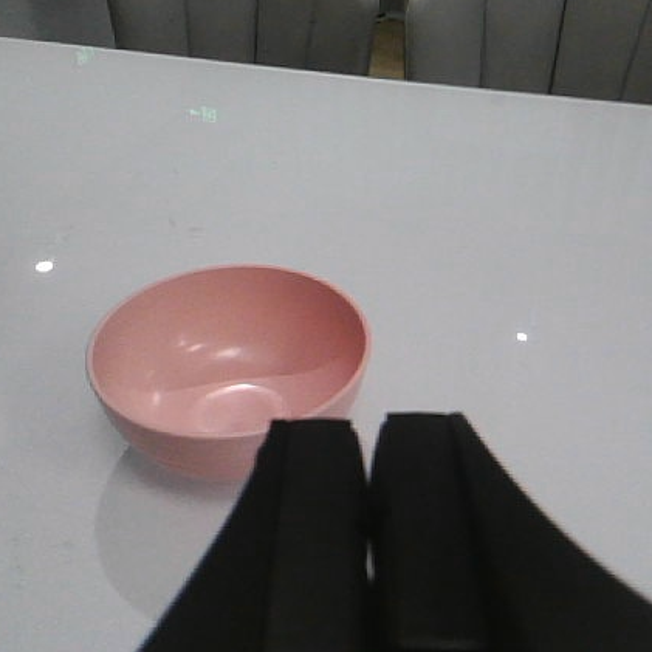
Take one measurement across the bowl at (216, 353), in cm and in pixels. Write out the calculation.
Real size ≈ 13.3 cm
Opposite edges: (117, 428), (341, 294)
Size in pixels = √((341 - 117)² + (428 - 294)²) = 261 px
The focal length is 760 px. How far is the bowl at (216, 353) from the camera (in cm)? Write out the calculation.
Distance from the camera = focal length × real size / size in pixels = 760 × 13.3 / 261 = 38.7 cm
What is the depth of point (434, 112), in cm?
79.5
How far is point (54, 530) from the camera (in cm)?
34.2
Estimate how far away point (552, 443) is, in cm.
39.5
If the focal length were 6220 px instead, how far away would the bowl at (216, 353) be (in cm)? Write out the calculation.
Distance from the camera = focal length × real size / size in pixels = 6220 × 13.3 / 261 = 317.0 cm
